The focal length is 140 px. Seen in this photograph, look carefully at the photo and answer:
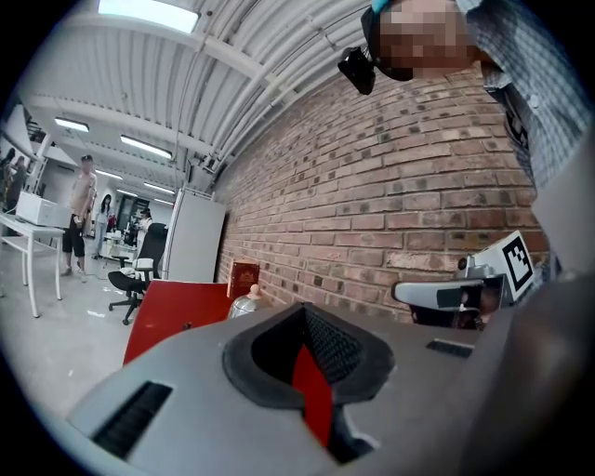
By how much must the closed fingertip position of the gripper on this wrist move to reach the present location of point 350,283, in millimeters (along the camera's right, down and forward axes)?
(168, 108, 341)

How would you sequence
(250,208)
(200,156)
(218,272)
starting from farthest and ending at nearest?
(200,156) > (218,272) > (250,208)

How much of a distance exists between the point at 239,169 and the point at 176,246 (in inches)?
50.50

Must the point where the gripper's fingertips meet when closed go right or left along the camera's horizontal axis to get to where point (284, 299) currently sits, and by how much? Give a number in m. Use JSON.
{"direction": "left", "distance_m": 0.085}

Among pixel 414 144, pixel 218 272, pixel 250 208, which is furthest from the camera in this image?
pixel 218 272

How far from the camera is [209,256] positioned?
1378 mm

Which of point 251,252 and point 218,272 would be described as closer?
point 251,252

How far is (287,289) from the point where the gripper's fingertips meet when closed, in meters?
0.59

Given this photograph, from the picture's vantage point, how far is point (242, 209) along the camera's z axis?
1.30 metres

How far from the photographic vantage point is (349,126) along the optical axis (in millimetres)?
575

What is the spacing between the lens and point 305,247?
0.63 meters

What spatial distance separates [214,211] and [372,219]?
1.56m

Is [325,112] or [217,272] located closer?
[325,112]

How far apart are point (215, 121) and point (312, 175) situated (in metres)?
2.34

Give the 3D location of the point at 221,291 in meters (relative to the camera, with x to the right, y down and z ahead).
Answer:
(-0.519, 0.372, 0.832)

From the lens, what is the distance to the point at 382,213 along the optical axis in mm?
421

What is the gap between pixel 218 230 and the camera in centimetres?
145.6

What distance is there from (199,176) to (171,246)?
2730mm

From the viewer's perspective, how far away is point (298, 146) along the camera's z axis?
0.84 metres

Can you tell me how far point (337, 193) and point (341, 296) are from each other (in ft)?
1.32

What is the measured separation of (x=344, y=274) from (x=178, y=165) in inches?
179.20

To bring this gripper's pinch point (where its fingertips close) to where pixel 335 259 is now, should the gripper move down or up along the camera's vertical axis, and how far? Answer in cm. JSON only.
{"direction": "down", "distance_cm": 3.6}

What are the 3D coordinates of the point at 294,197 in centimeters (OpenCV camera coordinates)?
(-2.9, -21.3, 75.9)

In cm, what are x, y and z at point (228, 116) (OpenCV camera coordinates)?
(-85.4, -143.5, 127.3)

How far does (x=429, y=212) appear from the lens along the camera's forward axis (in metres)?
0.32

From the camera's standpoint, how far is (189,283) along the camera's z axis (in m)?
0.81

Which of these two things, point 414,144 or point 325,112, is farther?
point 325,112
